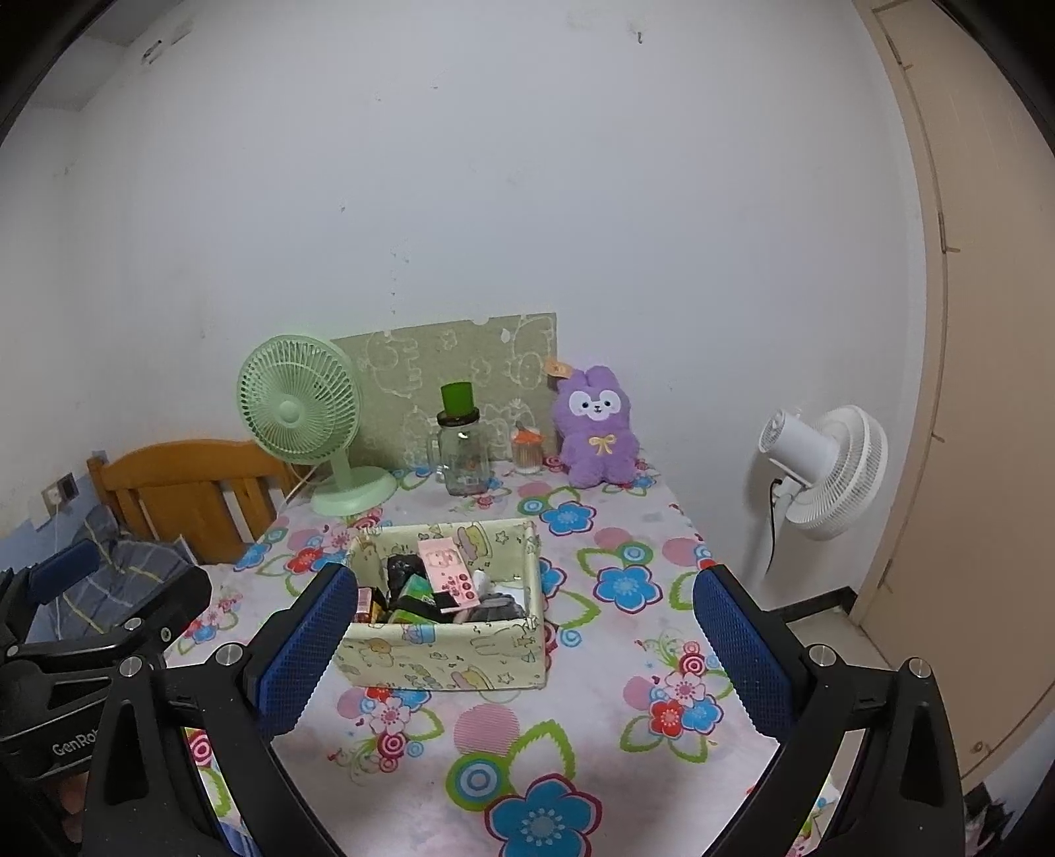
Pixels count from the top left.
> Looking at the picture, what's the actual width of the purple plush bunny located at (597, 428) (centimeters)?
My estimate is 12.6 cm.
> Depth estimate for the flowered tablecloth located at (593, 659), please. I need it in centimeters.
About 35.7 cm.
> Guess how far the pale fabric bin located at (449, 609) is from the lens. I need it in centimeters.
35.2 cm.
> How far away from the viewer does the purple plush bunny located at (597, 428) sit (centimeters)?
That's 67.4 cm.
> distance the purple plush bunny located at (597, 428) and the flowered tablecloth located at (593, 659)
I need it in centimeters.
Just about 40.3 cm.
